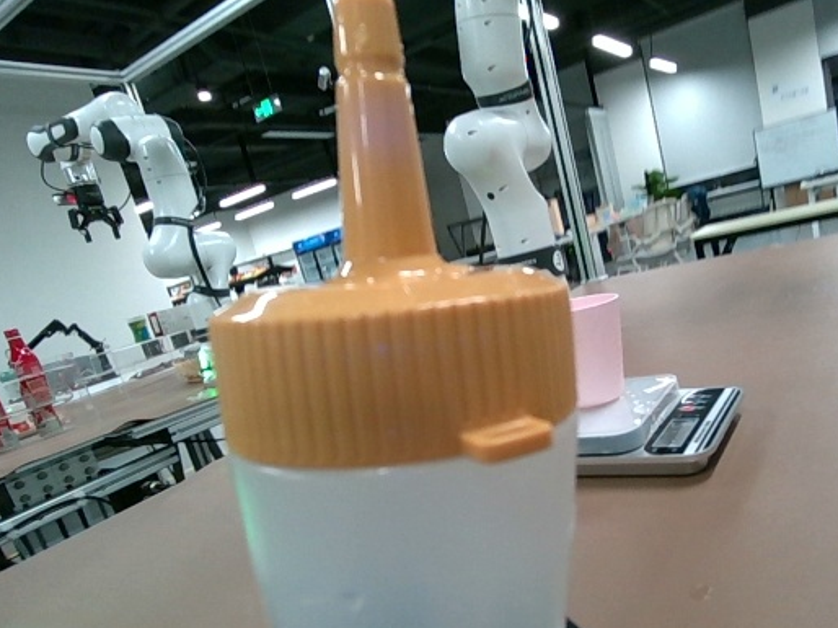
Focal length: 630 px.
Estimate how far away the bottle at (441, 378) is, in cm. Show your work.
Actual span ≈ 5.1 cm
Edge pixels: (218, 380), (575, 377)
Span in pixels = √((575 - 218)² + (380 - 377)²) = 357 px
Depth = focal length · actual span / span in pixels = 630 · 5.1 / 357 = 9.0 cm
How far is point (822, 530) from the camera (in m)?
0.337
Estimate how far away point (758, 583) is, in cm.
30.7
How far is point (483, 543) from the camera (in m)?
0.090
